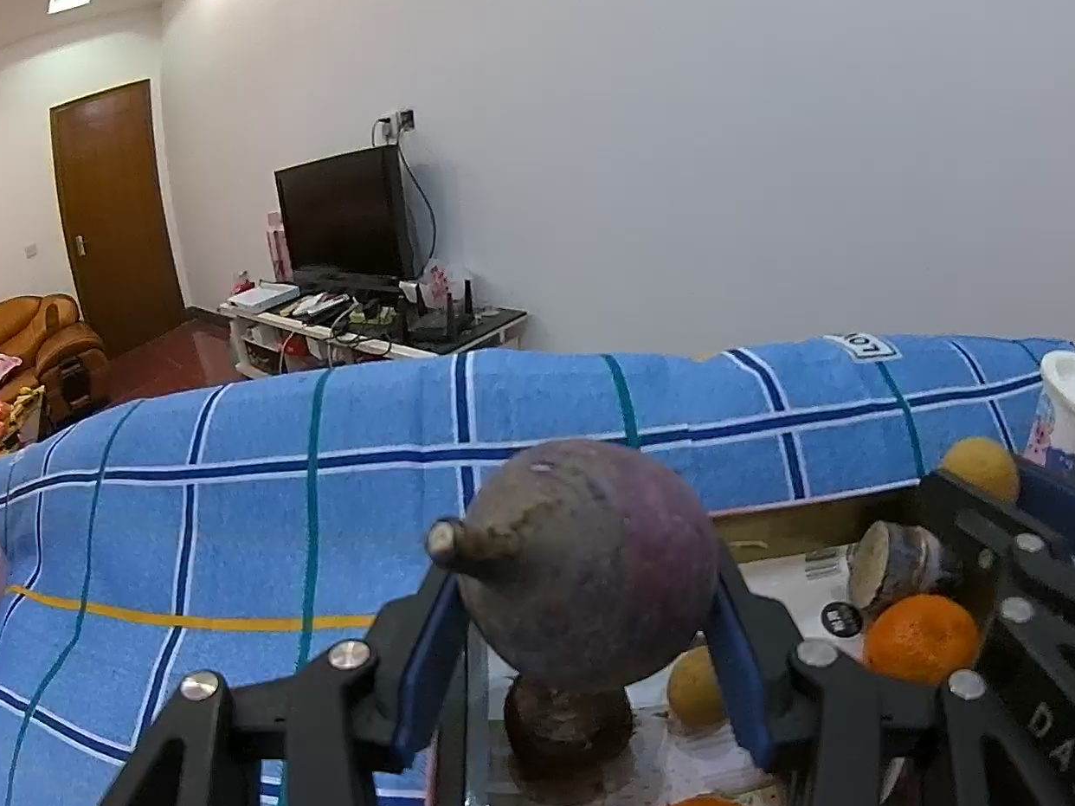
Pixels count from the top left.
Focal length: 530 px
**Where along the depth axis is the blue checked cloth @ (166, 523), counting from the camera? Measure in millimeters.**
~214 mm.

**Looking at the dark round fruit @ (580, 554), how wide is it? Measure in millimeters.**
~46 mm.

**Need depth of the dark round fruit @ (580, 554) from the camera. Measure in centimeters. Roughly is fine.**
~8 cm.

